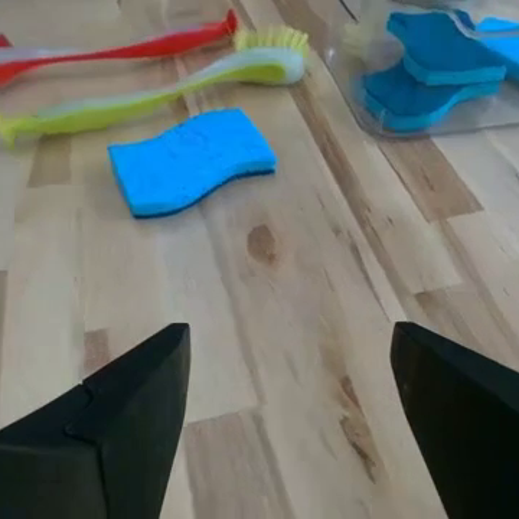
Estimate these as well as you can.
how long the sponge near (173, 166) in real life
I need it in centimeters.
10.5cm.

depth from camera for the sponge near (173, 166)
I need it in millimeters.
317mm.

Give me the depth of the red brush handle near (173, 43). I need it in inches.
16.5in.

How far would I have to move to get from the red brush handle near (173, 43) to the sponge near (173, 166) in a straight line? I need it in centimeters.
16.7cm.

